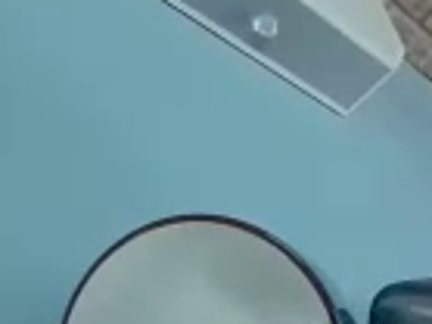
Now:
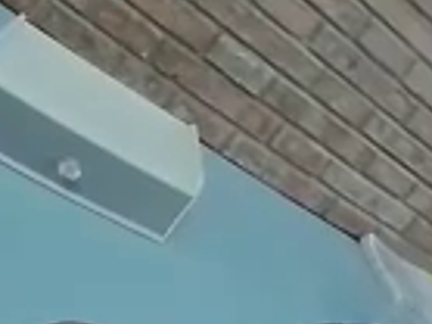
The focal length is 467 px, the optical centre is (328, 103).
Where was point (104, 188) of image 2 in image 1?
[295, 50]
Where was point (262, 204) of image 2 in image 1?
[414, 85]
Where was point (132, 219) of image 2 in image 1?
[319, 87]
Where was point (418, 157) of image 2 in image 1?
out of view
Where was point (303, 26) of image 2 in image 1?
out of view
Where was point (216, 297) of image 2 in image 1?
[398, 180]
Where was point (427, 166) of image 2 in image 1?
out of view
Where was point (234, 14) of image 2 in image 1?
out of view
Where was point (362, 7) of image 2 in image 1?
out of view
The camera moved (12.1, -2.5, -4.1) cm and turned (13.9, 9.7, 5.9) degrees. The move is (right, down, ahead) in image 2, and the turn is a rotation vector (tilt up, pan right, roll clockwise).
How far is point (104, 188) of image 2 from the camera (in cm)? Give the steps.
In image 1: (295, 50)
Lens distortion: too large to triangulate
Depth: about 41.4 cm
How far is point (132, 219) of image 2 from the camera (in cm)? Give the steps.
In image 1: (319, 87)
Lens distortion: too large to triangulate
Depth: about 43.4 cm
